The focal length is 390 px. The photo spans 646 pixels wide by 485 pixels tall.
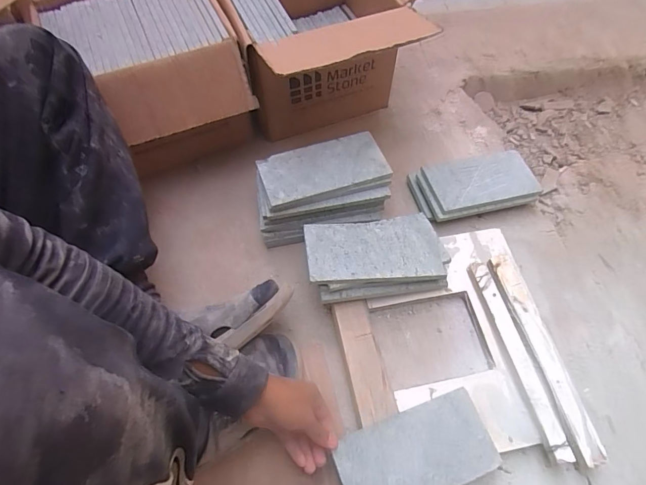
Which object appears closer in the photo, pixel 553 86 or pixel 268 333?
pixel 268 333

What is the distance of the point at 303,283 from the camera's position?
64.7cm

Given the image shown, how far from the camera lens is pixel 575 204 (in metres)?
0.802

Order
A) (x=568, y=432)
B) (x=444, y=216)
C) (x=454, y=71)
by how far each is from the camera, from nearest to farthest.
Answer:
(x=568, y=432), (x=444, y=216), (x=454, y=71)

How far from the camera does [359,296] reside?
579 mm

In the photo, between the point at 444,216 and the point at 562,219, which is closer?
the point at 444,216

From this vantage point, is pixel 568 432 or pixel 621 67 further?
pixel 621 67

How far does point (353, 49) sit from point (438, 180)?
0.266 meters

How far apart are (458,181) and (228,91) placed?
414mm

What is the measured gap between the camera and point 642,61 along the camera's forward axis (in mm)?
944

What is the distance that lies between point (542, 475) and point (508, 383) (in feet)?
0.385

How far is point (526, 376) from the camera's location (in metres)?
0.540

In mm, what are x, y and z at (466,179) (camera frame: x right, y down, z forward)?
(255, -112, 696)

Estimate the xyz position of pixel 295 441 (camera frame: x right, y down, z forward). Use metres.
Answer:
(-0.033, 0.239, 0.475)

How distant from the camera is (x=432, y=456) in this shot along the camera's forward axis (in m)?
0.484

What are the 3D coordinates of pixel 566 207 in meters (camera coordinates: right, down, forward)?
(0.499, -0.072, 0.801)

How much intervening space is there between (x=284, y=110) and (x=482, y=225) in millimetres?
419

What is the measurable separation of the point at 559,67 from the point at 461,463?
91.1 cm

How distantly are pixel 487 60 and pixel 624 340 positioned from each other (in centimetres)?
67.2

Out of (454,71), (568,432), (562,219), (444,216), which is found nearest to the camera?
(568,432)

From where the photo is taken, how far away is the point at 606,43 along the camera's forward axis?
3.211 feet

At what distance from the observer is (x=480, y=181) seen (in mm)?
697

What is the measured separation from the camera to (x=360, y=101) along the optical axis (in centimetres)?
80.6
